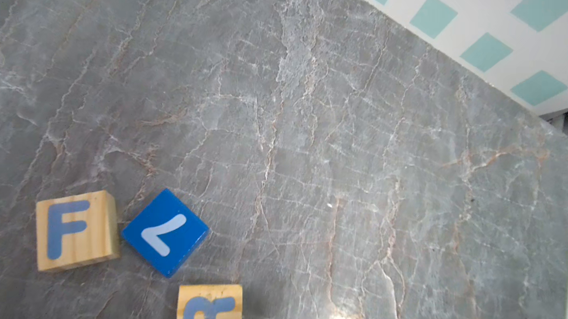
Q: If I put my fingers on the left side of the blue cube near (167,230), from the camera's view, are they between the blue cube near (167,230) and the block near (76,222)? Return JSON.
A: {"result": "yes"}
Q: Of the block near (76,222) and the blue cube near (167,230), how many sit further right in the photo than the blue cube near (167,230): none or one? Return JSON.
A: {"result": "none"}
